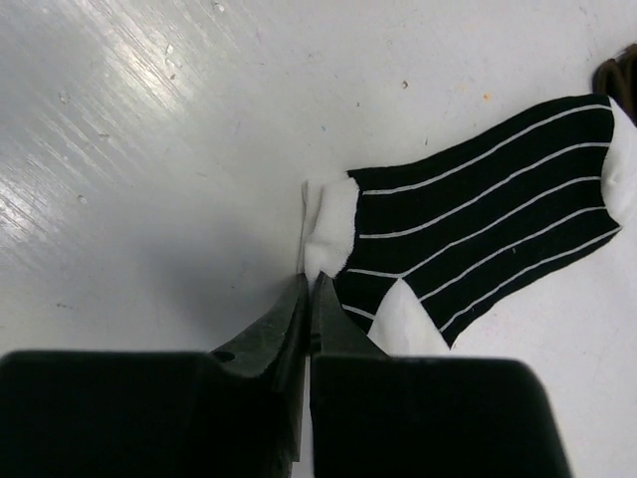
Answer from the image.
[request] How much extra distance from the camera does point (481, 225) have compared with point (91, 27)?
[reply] 64 mm
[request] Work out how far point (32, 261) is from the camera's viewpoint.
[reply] 116 mm
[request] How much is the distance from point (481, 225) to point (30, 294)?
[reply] 172 mm
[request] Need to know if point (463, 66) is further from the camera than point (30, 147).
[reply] yes
